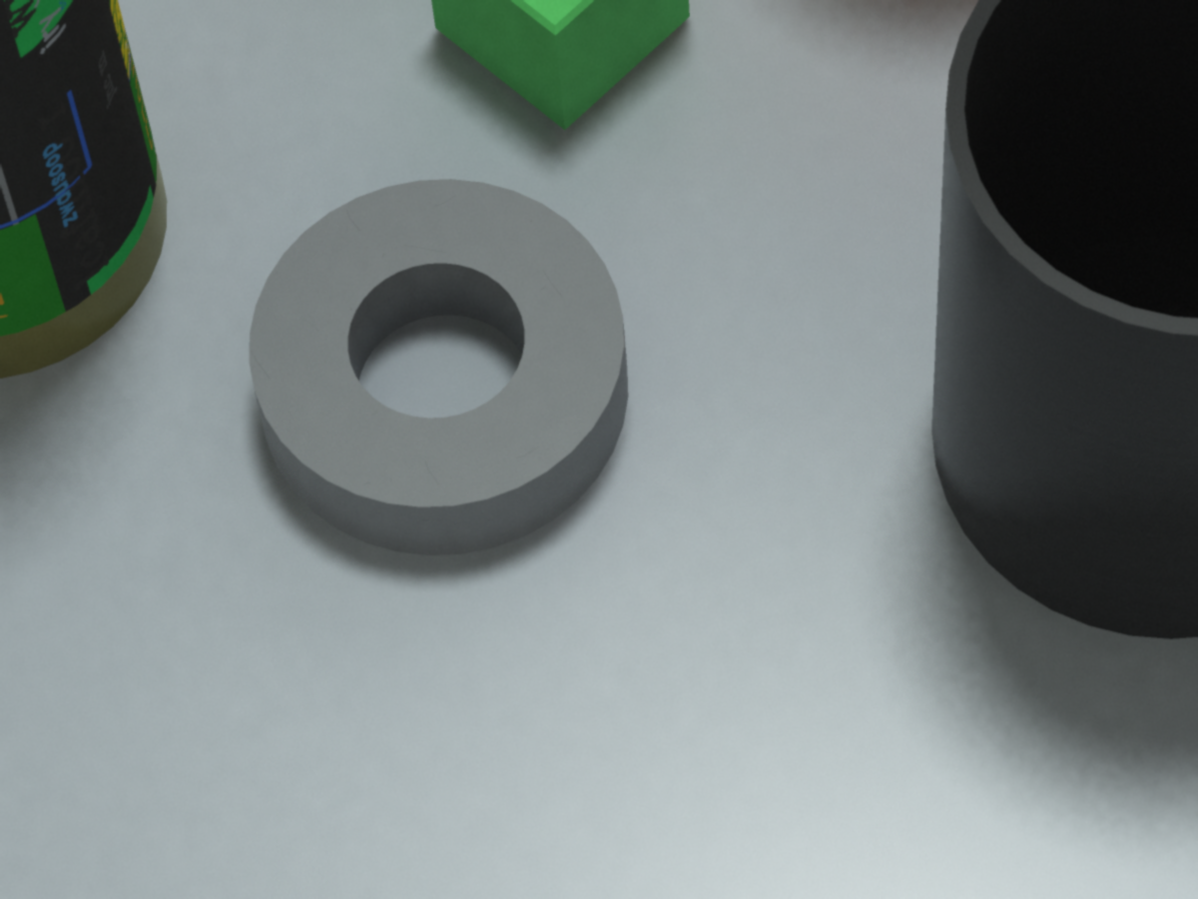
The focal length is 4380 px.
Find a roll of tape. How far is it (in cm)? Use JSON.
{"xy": [476, 451], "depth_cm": 77.7}
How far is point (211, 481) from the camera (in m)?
0.799
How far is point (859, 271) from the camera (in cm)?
81.3
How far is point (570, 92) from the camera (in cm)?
82.1
